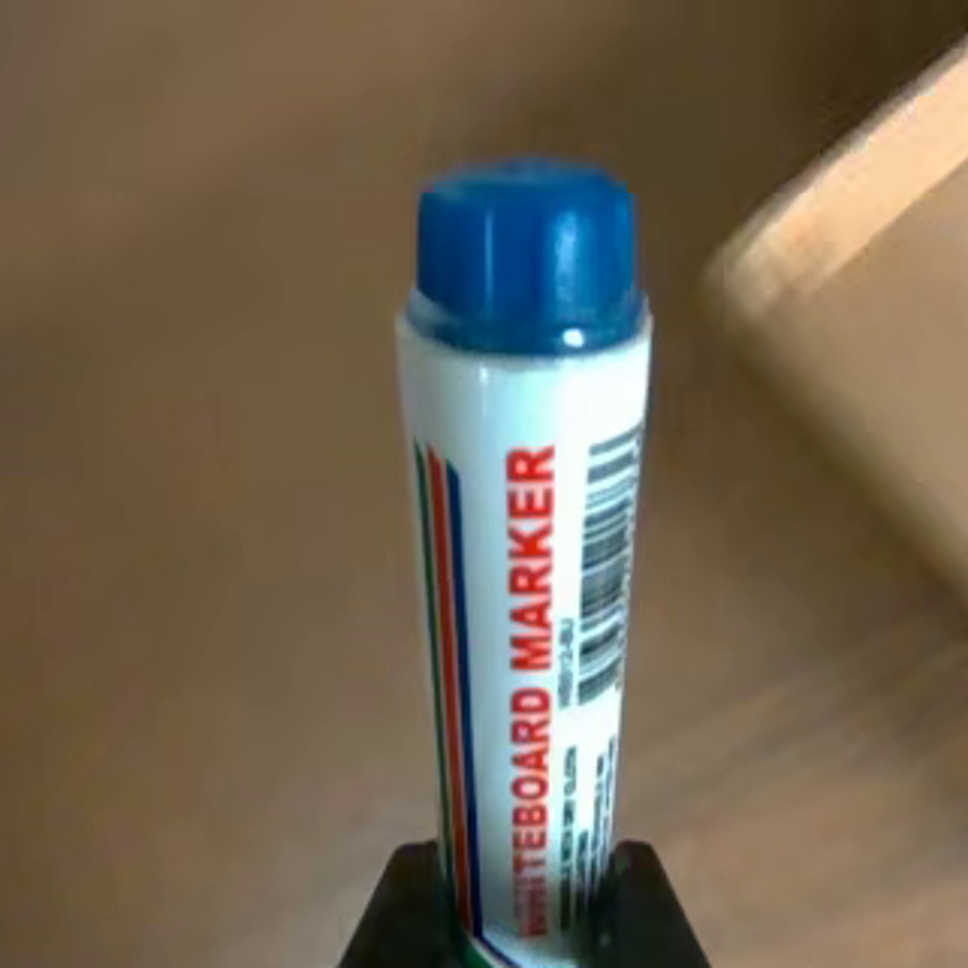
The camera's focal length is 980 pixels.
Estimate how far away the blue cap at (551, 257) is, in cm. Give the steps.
Real size ≈ 1.3 cm
Opposite edges: (417, 257), (634, 257)
Apparent size = 634 - 417 = 217 px
Depth = focal length × real size / apparent size = 980 × 1.3 / 217 = 5.9 cm
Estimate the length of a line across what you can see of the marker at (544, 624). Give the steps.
Real size ≈ 1.4 cm
Opposite edges: (426, 624), (625, 624)
Apparent size = 625 - 426 = 199 px
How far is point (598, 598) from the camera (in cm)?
6.8
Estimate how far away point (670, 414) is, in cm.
32.2
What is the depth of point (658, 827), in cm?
34.1
